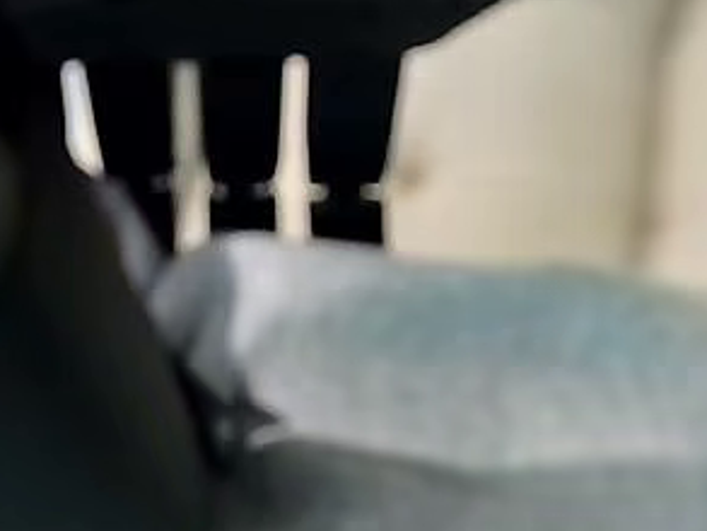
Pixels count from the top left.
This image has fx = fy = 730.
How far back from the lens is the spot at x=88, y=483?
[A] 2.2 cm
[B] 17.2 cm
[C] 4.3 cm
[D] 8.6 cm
D
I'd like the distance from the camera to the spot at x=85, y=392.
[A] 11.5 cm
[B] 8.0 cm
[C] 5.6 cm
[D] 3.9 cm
B
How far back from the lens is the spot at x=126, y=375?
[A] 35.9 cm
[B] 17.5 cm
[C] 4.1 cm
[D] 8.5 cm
D
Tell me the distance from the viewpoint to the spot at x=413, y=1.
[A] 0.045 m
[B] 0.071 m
B
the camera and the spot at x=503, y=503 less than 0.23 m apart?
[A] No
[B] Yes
B
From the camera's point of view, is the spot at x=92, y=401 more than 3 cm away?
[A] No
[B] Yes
B
